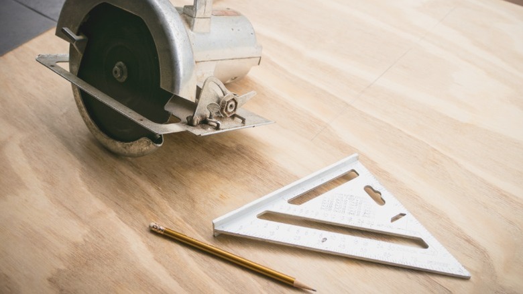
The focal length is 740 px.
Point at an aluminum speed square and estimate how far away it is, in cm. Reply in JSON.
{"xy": [343, 219], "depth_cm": 72.6}
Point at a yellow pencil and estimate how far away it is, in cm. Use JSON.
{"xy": [229, 256], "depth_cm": 68.4}
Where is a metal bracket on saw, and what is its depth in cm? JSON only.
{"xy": [197, 115], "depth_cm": 70.6}
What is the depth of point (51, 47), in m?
0.880
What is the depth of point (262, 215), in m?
0.731
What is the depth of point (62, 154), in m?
0.755
